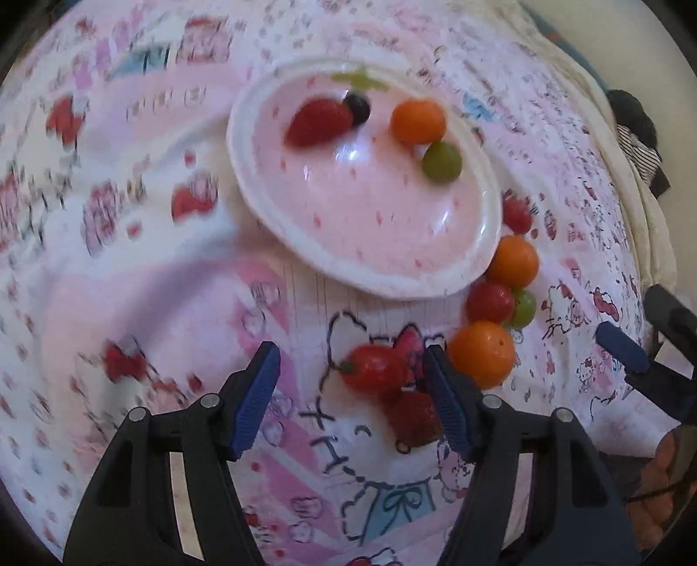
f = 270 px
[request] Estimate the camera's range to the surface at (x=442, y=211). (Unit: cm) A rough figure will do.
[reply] 19 centimeters
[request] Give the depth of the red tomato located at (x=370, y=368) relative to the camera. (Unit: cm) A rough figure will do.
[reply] 12 centimeters
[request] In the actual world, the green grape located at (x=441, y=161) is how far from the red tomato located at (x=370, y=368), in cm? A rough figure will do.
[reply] 15 centimeters
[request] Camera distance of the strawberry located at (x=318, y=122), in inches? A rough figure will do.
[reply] 6 inches
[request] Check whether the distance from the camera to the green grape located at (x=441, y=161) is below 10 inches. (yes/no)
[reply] yes
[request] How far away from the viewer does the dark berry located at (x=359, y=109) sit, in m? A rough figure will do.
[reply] 0.16 meters
